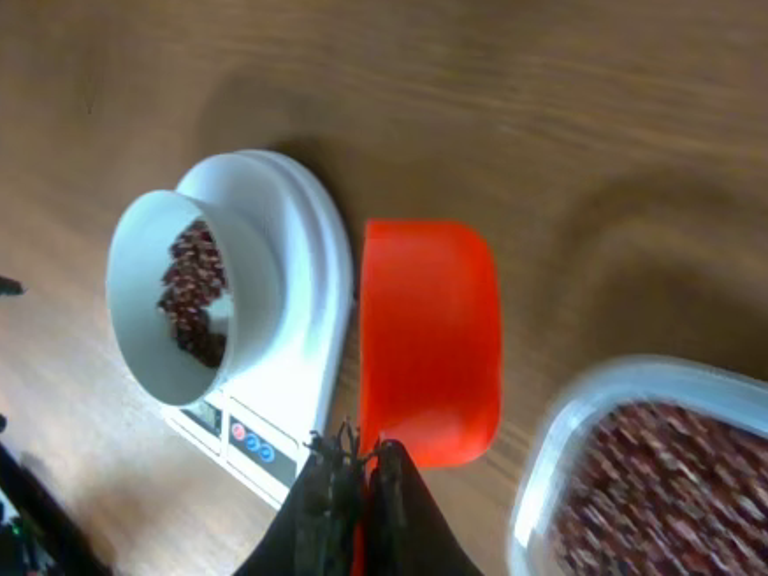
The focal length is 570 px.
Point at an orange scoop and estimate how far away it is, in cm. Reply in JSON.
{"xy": [431, 285], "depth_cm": 12.0}
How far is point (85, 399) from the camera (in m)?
0.558
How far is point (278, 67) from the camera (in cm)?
37.1
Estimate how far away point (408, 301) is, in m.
0.119
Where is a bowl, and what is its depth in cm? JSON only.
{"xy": [173, 374], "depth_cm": 34.3}
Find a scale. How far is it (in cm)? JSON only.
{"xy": [252, 420], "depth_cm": 37.4}
